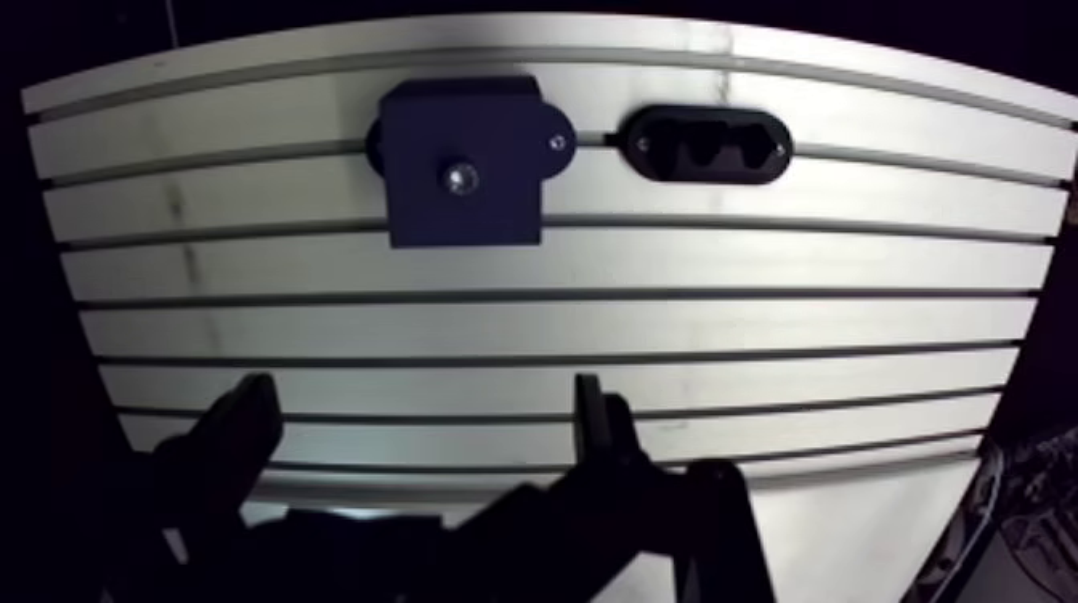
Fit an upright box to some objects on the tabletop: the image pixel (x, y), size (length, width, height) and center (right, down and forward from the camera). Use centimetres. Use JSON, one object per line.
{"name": "black oval plastic holder", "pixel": [661, 143], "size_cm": [10.6, 4.2, 3.9], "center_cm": [9.7, -8.7, 33.0]}

